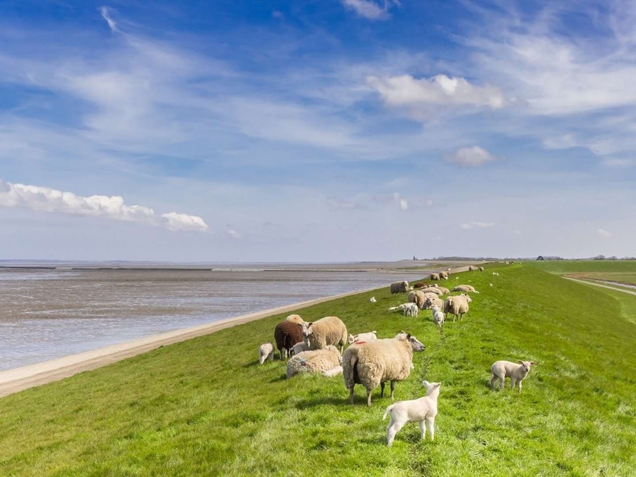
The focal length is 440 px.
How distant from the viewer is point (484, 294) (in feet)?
127

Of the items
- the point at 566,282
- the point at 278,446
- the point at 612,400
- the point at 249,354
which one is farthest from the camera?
the point at 566,282

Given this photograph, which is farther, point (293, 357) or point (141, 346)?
point (141, 346)

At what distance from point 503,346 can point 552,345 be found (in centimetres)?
470

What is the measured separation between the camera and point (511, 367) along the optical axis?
1456 centimetres

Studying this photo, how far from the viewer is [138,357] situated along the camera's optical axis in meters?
32.9

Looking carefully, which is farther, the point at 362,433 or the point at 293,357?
the point at 293,357

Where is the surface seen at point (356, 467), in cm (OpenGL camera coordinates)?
(77, -459, -884)

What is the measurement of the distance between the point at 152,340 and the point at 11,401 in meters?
17.4

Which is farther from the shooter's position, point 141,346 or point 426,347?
point 141,346

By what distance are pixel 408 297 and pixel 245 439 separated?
78.8ft

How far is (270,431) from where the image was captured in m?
11.3

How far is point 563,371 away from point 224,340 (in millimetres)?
23912

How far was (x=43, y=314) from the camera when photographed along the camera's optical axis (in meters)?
60.2

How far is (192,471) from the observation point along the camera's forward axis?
10195mm

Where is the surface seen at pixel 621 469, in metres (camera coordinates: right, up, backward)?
(7.16, -5.44, -10.39)

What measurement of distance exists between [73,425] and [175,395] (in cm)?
399

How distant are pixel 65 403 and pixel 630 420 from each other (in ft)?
79.5

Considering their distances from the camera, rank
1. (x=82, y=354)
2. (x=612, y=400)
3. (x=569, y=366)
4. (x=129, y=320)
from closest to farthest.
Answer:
(x=612, y=400) < (x=569, y=366) < (x=82, y=354) < (x=129, y=320)

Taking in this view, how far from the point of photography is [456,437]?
10500 mm

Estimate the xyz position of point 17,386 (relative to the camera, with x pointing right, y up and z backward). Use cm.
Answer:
(-1896, -932, -2781)

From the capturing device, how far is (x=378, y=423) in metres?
10.7

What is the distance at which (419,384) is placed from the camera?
14289 millimetres
